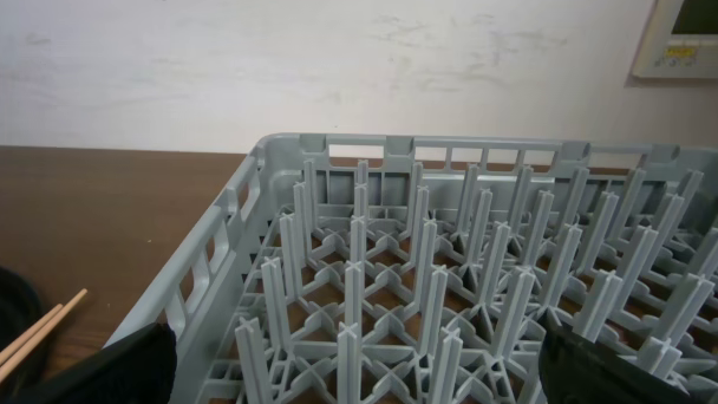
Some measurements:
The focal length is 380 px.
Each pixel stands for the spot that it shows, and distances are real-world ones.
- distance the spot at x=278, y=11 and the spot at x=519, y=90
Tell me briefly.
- Around 36.5 centimetres, point to point.
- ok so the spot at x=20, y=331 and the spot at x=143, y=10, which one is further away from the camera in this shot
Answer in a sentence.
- The spot at x=143, y=10 is deeper.
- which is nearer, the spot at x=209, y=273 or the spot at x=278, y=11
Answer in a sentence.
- That would be the spot at x=209, y=273.
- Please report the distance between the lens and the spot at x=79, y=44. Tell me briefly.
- Somewhere near 57.3 centimetres.
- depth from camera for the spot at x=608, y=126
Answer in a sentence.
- It's 58.1 centimetres away.
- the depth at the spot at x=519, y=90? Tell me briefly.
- Approximately 56.4 centimetres.
